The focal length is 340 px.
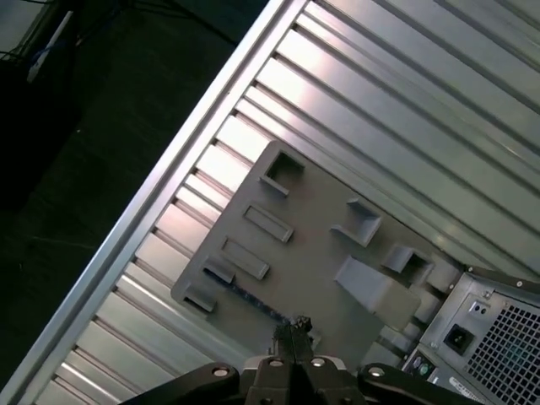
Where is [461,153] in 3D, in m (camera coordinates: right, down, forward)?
(0.219, -0.060, 0.375)

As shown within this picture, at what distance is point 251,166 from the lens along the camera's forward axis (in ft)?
1.24

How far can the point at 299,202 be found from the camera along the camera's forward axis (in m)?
0.37

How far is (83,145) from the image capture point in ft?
3.89

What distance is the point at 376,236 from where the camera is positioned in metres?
0.37

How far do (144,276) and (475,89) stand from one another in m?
0.43

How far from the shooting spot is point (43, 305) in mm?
1163

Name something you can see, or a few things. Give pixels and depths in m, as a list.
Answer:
- ram (252, 300): 0.358 m
- fixture (312, 244): 0.366 m

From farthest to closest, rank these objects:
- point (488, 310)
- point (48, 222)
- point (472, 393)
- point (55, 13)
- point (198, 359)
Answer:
point (48, 222) → point (55, 13) → point (198, 359) → point (488, 310) → point (472, 393)

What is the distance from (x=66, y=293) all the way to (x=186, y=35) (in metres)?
1.01

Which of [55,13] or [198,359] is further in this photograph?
[55,13]

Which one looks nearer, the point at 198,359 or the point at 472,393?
the point at 472,393

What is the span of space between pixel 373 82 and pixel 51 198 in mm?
1202

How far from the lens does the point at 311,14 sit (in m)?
0.38

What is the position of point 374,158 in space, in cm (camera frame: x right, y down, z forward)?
(11.8, -5.5, 37.5)

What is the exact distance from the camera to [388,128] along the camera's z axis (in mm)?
376

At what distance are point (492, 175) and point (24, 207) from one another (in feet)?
4.53

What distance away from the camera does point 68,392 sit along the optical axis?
0.37 meters
